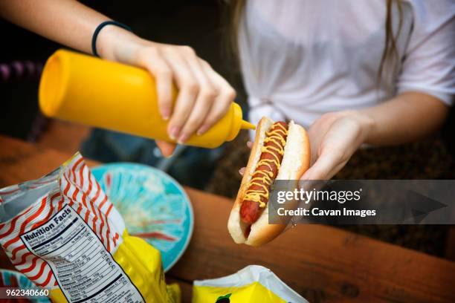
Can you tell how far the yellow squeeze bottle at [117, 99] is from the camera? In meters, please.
0.459m

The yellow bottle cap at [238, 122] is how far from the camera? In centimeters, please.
53.0cm

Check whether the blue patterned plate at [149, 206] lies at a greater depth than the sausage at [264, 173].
Yep

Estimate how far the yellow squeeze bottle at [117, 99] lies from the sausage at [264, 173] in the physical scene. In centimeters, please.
22.1cm

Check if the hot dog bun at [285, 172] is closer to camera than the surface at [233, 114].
Nope

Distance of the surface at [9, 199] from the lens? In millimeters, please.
502mm

